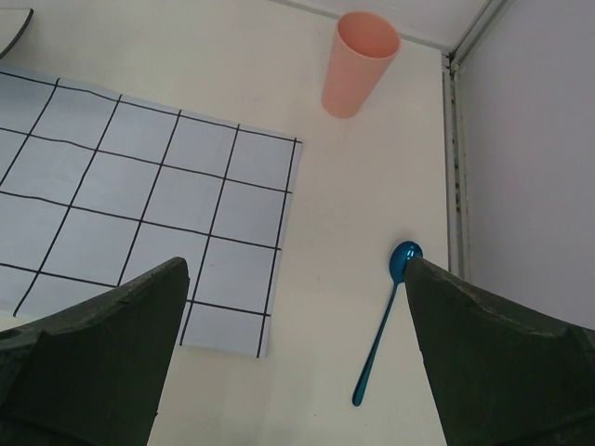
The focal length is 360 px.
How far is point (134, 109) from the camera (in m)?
0.49
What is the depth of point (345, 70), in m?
0.47
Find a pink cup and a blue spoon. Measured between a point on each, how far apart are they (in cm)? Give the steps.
Pink cup: at (366, 42), depth: about 50.1 cm
Blue spoon: at (407, 250), depth: about 45.6 cm
Gap across the image: about 28.9 cm
Depth gap = 50.1 - 45.6 = 4.5 cm
Distance = sqrt(gap across the image^2 + depth gap^2) = sqrt(28.9^2 + 4.5^2) = 29.2 cm
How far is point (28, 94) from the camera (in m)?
0.47
